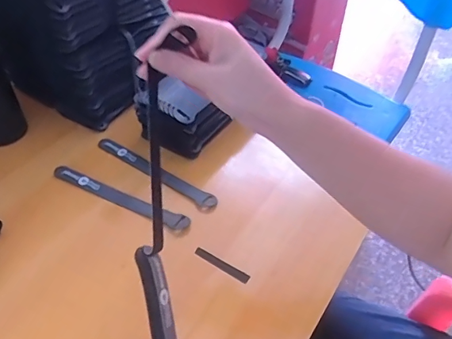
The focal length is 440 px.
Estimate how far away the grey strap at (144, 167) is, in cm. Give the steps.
Opposite edges: (99, 143), (215, 207)
True size ≈ 17.4 cm
Apparent size = √((215 − 99)² + (207 − 143)²) = 132 px
Depth = focal length × true size ÷ apparent size = 440 × 17.4 ÷ 132 = 58.0 cm
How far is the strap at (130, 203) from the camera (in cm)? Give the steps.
Opposite edges: (54, 171), (188, 227)
True size ≈ 18.1 cm
Apparent size = √((188 − 54)² + (227 − 171)²) = 145 px
Depth = focal length × true size ÷ apparent size = 440 × 18.1 ÷ 145 = 54.9 cm
